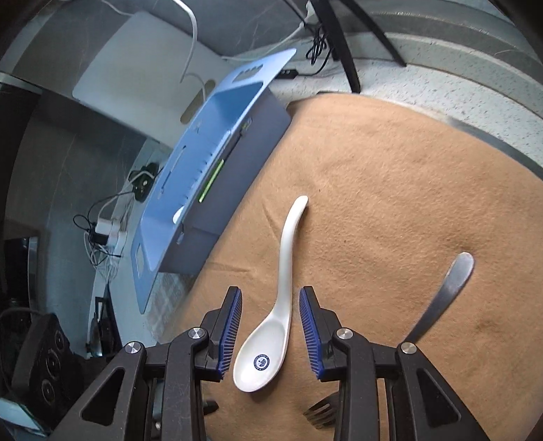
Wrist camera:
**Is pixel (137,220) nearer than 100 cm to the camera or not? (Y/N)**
Y.

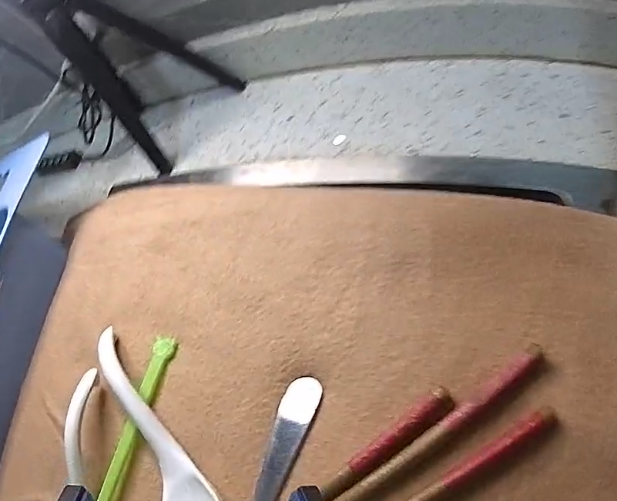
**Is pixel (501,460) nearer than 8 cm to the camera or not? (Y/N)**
N.

